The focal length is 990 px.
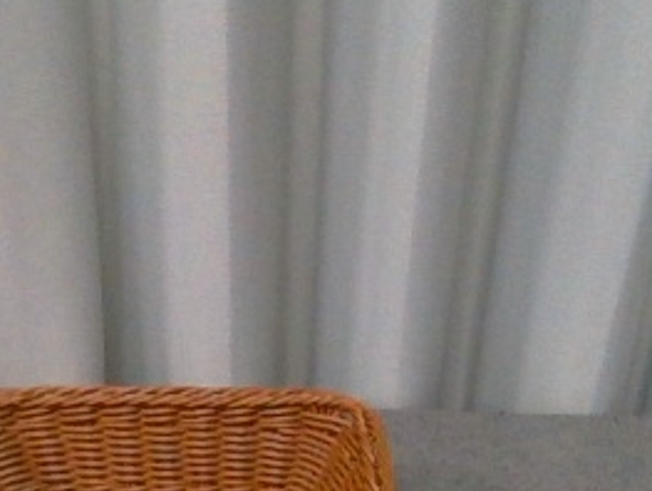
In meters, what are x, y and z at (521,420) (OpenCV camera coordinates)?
(0.134, 0.121, 0.684)

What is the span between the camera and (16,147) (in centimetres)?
57.3

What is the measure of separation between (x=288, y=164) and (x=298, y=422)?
0.549ft

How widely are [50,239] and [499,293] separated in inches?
11.69

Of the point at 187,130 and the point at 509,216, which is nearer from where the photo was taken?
the point at 187,130

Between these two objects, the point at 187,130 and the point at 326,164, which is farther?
the point at 326,164

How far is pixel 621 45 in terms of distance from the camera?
60.3cm

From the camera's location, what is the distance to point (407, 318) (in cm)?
65.4

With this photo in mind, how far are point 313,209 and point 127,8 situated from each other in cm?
16.8

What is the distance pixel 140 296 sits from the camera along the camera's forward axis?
637 mm

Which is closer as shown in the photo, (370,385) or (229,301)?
(229,301)

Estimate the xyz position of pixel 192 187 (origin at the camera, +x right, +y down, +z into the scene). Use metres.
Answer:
(-0.081, -0.034, 0.596)

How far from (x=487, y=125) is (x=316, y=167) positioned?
0.354 feet

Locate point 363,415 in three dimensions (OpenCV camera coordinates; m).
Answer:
(0.020, 0.093, 0.536)

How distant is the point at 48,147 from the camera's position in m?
0.582

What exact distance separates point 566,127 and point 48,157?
31.3 centimetres

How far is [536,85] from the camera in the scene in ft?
2.067

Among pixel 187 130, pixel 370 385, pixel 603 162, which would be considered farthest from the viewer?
pixel 370 385

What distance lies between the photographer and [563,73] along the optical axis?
24.51 inches

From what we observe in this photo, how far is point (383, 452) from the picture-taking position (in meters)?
0.505

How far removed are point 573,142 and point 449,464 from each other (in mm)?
212

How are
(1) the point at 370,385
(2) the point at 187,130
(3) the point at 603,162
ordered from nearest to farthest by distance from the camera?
(2) the point at 187,130 < (3) the point at 603,162 < (1) the point at 370,385

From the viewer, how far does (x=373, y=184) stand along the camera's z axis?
2.077ft
